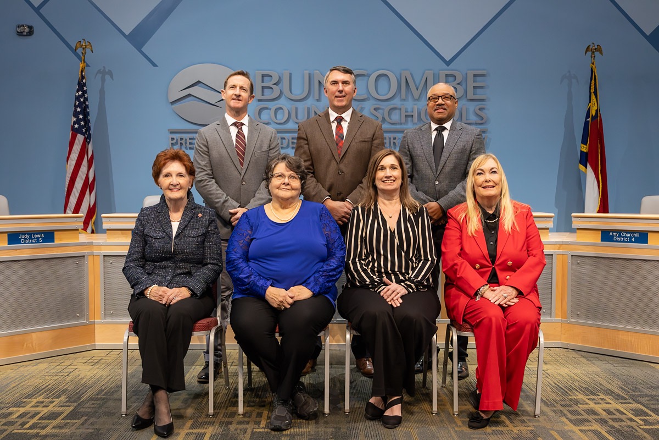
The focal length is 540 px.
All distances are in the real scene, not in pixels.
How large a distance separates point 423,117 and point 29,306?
4.05m

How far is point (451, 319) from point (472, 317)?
0.68 ft

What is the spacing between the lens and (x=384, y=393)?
2678 mm

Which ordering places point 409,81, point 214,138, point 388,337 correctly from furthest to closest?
point 409,81 → point 214,138 → point 388,337

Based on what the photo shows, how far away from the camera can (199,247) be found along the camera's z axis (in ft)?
9.79

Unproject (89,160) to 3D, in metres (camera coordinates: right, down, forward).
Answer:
(-2.53, -0.63, 5.70)

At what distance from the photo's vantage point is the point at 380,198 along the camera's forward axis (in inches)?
122

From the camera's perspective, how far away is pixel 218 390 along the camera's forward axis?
3209mm

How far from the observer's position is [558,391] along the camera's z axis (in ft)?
10.2

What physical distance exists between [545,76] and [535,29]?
1.66ft

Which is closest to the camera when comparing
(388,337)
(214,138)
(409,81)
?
(388,337)

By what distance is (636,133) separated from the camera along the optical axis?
5828mm

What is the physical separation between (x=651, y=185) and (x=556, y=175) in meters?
1.05

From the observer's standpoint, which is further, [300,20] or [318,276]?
[300,20]

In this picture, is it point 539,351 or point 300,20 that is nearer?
point 539,351

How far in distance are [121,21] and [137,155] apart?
1.43 m

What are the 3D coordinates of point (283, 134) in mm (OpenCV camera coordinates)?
(-498, -917, 5789)

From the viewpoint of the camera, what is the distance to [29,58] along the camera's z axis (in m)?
5.81

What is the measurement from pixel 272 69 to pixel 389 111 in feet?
4.35

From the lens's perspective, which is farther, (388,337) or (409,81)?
(409,81)

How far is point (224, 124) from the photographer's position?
345 centimetres

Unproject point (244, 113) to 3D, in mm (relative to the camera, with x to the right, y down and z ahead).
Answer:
(-547, -689, 3479)

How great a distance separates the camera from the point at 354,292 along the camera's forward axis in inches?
115
